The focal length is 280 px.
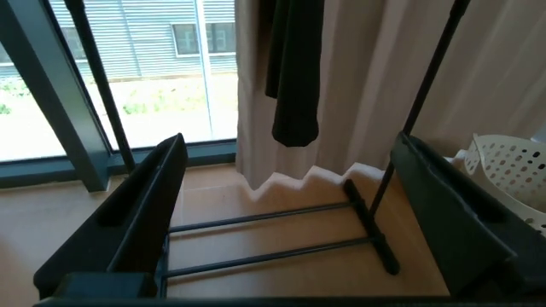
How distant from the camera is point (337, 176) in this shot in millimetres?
1317

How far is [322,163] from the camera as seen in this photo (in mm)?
1124

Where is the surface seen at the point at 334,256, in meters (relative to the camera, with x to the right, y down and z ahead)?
(0.234, 0.368, 0.992)

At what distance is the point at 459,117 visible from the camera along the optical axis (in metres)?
1.036

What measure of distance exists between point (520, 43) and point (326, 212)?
86.8 centimetres

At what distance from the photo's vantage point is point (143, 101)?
1165 millimetres

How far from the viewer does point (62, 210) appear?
3.582 feet

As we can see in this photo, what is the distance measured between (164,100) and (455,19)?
1033mm

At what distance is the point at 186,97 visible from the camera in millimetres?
1174

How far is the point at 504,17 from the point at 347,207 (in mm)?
820

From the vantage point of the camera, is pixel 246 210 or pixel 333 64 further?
pixel 246 210

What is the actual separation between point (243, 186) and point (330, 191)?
396 mm

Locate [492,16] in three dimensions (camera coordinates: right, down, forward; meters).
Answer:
(0.651, -0.403, 0.796)

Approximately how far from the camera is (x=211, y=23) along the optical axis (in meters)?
0.992

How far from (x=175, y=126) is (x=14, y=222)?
69.6 centimetres

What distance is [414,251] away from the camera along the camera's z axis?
1009 millimetres

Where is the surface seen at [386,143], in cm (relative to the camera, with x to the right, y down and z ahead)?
(46.5, -4.2, 109.6)

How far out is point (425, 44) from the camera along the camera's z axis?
841mm

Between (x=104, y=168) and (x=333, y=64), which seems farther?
(x=104, y=168)

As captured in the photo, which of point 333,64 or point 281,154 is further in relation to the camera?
point 281,154

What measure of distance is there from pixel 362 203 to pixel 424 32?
2.209 feet
